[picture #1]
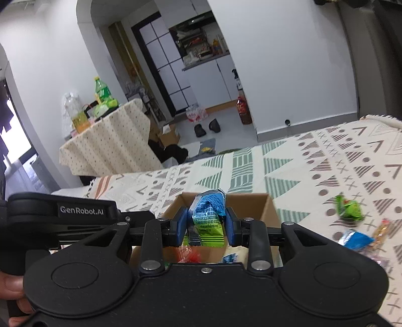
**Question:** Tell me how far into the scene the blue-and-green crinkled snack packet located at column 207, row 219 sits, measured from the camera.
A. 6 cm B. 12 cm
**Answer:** B

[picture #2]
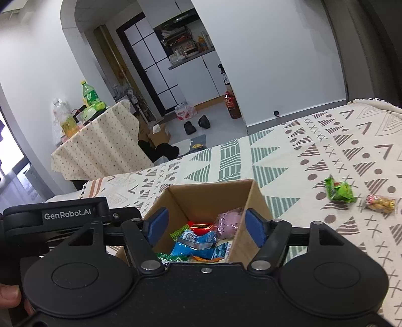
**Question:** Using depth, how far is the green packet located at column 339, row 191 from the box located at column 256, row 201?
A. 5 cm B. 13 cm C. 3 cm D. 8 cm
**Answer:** B

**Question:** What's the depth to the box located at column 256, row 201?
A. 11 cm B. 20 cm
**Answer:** B

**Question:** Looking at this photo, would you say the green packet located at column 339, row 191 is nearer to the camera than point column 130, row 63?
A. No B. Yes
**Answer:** B

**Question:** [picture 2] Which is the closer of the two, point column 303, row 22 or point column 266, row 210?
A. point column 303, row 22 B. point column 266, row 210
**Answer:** B

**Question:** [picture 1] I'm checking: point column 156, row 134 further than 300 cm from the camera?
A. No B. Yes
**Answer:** A

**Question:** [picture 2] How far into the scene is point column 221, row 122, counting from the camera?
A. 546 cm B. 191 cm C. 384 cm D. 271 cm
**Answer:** B

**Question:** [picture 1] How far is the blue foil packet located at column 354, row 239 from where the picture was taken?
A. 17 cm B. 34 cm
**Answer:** A

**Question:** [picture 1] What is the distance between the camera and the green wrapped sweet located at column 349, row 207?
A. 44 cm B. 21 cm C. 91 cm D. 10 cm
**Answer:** B

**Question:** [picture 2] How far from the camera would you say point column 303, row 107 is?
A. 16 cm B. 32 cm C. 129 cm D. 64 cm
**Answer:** C

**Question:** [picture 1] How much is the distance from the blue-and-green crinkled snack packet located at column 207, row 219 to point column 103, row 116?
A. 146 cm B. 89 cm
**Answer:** B

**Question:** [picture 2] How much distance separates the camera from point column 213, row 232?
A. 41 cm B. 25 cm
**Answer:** B

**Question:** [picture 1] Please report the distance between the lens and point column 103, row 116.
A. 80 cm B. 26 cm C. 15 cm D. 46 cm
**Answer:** A

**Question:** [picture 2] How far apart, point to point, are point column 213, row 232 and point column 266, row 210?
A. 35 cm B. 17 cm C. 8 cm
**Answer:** C

